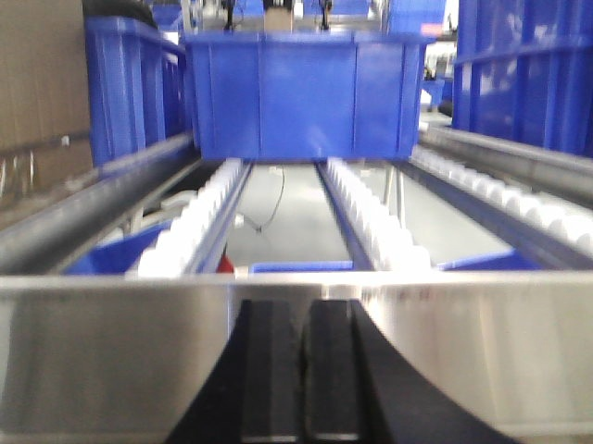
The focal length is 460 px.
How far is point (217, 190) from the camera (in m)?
0.469
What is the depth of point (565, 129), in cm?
62.9
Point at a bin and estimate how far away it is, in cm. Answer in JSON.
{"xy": [281, 96], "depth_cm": 64.8}
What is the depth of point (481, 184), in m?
0.493
